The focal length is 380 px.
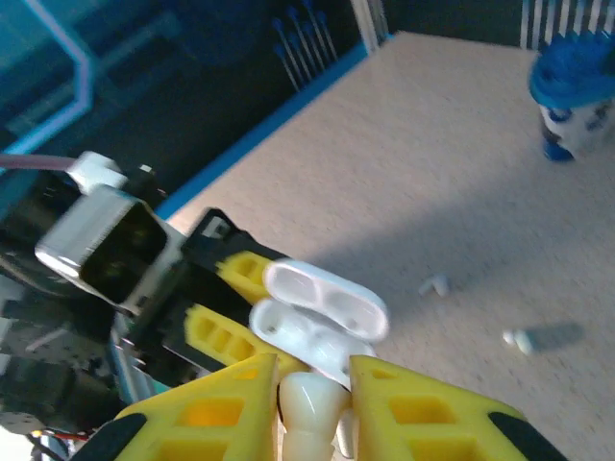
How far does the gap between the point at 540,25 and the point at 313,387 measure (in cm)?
65.4

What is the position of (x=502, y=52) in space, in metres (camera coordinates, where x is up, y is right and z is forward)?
(0.291, 0.308, 0.594)

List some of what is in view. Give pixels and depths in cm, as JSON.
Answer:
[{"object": "tiny earbud", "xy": [307, 401], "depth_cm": 8.6}]

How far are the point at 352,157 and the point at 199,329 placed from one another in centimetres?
44.3

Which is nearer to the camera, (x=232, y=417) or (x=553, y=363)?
(x=232, y=417)

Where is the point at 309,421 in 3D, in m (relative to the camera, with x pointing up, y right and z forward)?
(-0.043, 0.000, 0.085)

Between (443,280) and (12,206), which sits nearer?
(12,206)

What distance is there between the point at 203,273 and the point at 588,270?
35.0 cm

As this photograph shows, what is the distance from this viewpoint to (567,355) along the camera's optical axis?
314 mm

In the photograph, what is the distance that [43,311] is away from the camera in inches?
10.34

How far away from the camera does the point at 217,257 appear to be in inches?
8.02

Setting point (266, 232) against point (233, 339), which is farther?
point (266, 232)

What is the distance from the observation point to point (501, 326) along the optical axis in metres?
0.349

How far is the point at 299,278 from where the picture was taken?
169 millimetres

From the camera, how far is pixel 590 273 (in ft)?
1.137

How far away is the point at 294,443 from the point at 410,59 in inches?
28.62

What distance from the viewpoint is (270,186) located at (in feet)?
2.000

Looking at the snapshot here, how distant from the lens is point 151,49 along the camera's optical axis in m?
0.592
